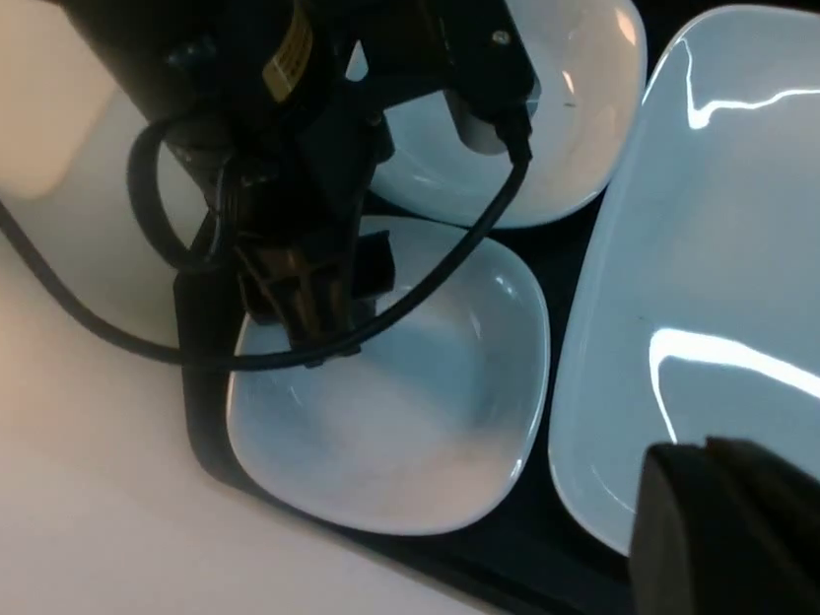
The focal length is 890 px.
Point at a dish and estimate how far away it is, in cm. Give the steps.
Location: (381, 436)
Edge pixels: (270, 492), (548, 344)
Size in pixels = √((548 - 270)² + (492 - 344)²) = 315 px
Actual size ≈ 13.1 cm
Distance = focal length × actual size / size in pixels = 890 × 13.1 / 315 = 37.0 cm
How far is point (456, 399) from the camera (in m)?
0.378
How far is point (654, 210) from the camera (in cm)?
38.1
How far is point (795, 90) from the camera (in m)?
0.381
